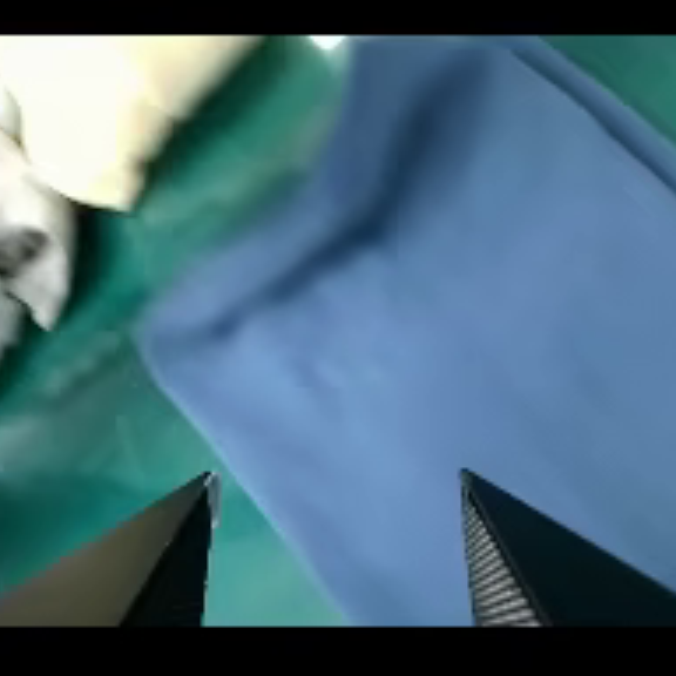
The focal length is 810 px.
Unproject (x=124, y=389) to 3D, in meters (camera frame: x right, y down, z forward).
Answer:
(-0.123, 0.029, 0.458)

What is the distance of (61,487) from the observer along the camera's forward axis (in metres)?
0.472

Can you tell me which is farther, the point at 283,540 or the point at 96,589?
the point at 283,540

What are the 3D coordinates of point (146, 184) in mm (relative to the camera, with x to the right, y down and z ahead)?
(-116, -93, 486)

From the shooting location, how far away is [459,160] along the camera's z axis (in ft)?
1.202

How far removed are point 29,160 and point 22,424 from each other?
16.5cm

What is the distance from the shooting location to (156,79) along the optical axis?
16.93 inches

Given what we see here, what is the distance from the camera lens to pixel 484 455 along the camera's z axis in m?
0.326

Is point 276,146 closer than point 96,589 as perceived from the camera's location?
No

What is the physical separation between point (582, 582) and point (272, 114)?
0.361 metres

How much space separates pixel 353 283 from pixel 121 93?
0.553 ft

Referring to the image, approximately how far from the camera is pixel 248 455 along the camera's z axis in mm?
394

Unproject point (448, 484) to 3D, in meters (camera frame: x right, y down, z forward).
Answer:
(0.045, 0.060, 0.332)

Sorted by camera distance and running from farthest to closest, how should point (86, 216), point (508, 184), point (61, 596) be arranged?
point (86, 216) → point (508, 184) → point (61, 596)

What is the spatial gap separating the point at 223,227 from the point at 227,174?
0.101 feet

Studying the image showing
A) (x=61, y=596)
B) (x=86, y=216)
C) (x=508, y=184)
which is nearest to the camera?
(x=61, y=596)

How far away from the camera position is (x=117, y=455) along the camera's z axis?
0.449 metres

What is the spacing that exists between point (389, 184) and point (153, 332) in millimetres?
162

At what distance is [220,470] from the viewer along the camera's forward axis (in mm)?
406

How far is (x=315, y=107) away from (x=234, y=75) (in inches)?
2.68

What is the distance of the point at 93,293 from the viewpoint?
494 millimetres

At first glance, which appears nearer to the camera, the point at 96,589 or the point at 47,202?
the point at 96,589

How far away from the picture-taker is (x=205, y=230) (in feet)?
1.469
